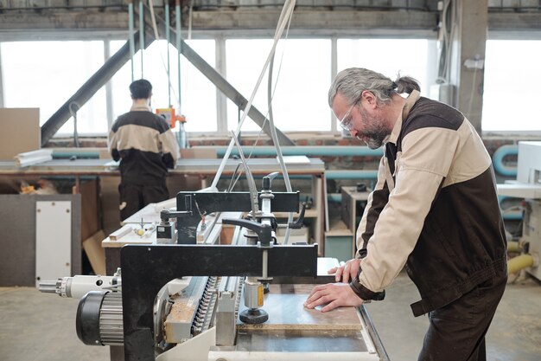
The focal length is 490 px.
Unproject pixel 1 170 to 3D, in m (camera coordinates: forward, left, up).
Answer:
(3.18, 1.74, 0.07)

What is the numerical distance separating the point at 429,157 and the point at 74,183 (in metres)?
3.26

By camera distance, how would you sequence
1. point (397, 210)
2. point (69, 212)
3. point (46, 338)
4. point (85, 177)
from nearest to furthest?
point (397, 210) < point (46, 338) < point (69, 212) < point (85, 177)

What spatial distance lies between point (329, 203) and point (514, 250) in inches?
51.8

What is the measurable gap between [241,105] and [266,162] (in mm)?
547

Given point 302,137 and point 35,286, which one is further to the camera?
point 302,137

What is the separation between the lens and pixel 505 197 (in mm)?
3752

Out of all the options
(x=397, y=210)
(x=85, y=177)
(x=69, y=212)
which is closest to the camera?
(x=397, y=210)

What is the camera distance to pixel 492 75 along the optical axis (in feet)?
12.7

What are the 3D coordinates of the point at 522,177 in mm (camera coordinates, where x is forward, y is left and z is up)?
(3189, -1634, 22)

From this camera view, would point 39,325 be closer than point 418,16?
Yes

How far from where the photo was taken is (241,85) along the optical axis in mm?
3865

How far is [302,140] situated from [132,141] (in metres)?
1.35

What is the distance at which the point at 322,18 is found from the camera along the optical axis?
3670 mm

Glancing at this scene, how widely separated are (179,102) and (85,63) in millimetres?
919

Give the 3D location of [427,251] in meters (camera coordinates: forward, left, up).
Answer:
(1.21, -0.39, -0.17)

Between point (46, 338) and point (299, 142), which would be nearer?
point (46, 338)

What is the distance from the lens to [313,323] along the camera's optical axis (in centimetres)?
103

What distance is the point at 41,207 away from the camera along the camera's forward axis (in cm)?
311

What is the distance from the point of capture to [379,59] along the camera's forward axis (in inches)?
152

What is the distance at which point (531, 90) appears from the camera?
3.92 meters

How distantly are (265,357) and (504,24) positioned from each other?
11.8ft

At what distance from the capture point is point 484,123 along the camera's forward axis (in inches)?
153
